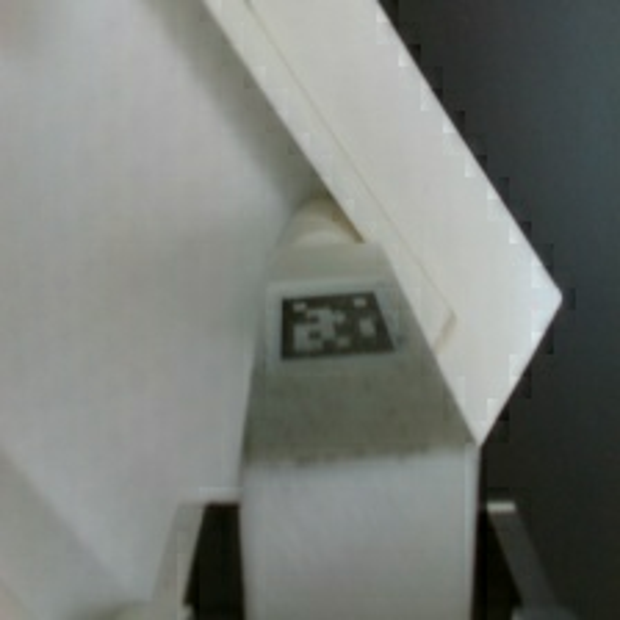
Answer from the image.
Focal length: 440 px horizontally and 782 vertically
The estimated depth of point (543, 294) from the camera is 11.7 centimetres.
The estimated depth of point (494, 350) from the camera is 12.0 centimetres.
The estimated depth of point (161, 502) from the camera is 16.1 centimetres.
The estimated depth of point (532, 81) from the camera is 13.5 centimetres.
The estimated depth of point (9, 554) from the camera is 16.9 centimetres.
